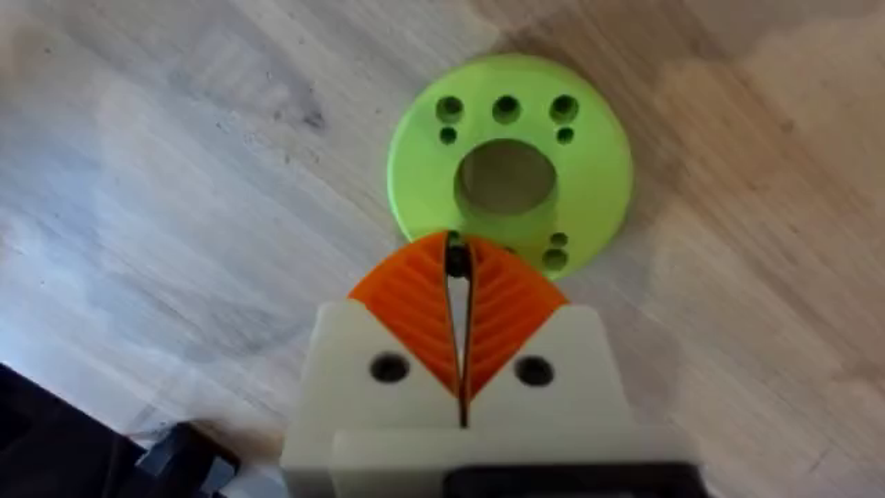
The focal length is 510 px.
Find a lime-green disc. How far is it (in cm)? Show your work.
Location: (581, 152)
Edge pixels: (397, 128), (631, 191)
Size in the image = √((631 - 397)² + (191 - 128)²) = 242 px
Real size ≈ 9.3 cm
Distance = focal length × real size / size in the image = 510 × 9.3 / 242 = 19.6 cm
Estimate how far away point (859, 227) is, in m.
0.197
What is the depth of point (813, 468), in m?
0.251
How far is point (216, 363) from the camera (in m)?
0.268
